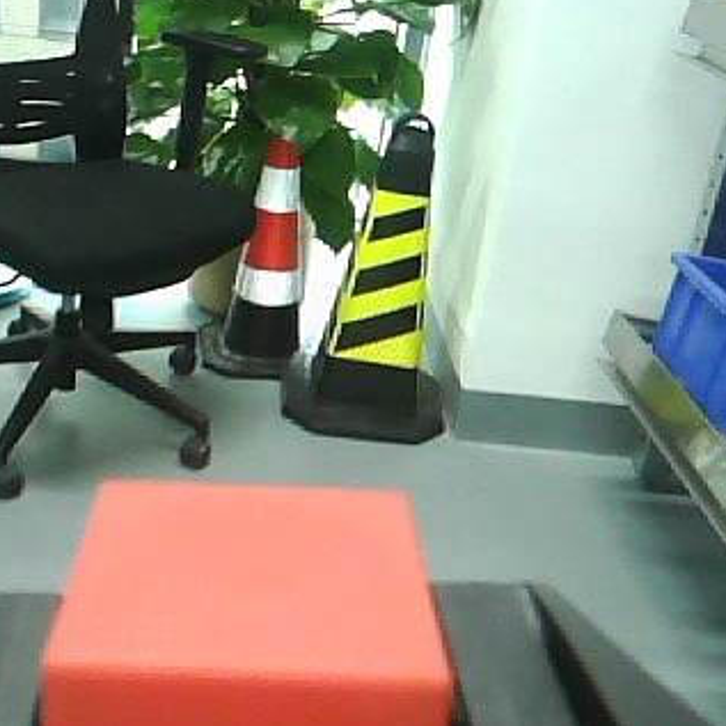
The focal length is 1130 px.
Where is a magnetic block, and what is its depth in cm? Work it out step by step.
Pixel: (248, 688)
Edges: (42, 711), (450, 711)
Span in pixels = 450 - 42 = 408 px
Real span ≈ 3.0 cm
Distance from the camera = focal length × real span / span in pixels = 1130 × 3.0 / 408 = 8.3 cm
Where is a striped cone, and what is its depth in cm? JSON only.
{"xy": [255, 344], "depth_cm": 249.4}
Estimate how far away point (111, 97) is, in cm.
222.4
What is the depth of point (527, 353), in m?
2.170
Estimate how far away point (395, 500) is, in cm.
10.9
